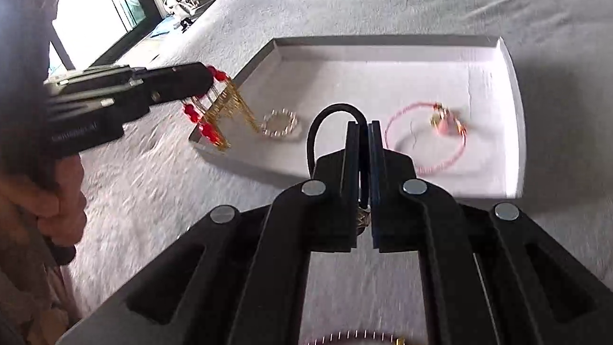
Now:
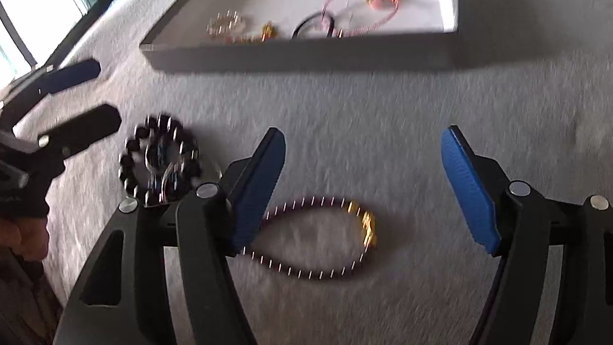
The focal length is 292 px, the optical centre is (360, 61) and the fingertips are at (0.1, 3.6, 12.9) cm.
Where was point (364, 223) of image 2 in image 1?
out of view
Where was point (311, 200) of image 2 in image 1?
[364, 333]
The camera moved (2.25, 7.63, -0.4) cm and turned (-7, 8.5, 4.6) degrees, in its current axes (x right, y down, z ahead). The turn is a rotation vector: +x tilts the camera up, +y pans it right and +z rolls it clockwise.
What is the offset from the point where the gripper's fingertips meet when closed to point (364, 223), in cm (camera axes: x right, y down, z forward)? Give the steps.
In image 1: out of view, so can't triangulate
Estimated depth ≈ 13.1 cm
Right of the camera ≈ 0.2 cm
Down from the camera ≈ 8.2 cm
Offset = (right, down, depth) - fingertips = (0.2, 8.2, 13.1) - (0.1, 3.6, 12.9) = (0.1, 4.6, 0.2) cm
Would closing now pinch that exact spot? no
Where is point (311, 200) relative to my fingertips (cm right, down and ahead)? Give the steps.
In image 1: (364, 333)
Lens distortion: too large to triangulate
Estimated depth ≈ 14.6 cm
Right of the camera ≈ -2.7 cm
Down from the camera ≈ 7.7 cm
Offset = (right, down, depth) - fingertips = (-2.7, 7.7, 14.6) - (0.1, 3.6, 12.9) = (-2.8, 4.1, 1.7) cm
Would closing now pinch that exact spot? no
